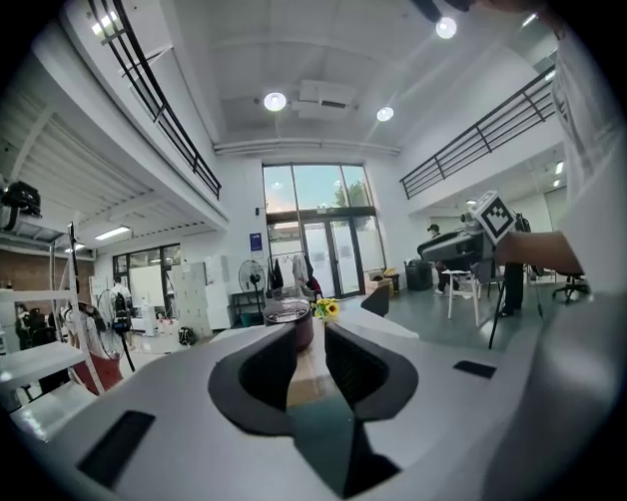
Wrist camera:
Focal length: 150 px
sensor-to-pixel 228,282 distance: 3.33 m.
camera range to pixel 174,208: 2.26 m.
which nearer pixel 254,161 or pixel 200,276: Pixel 200,276.
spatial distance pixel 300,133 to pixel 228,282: 4.83 m.
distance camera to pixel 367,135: 4.32 m.
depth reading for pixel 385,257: 4.62 m.
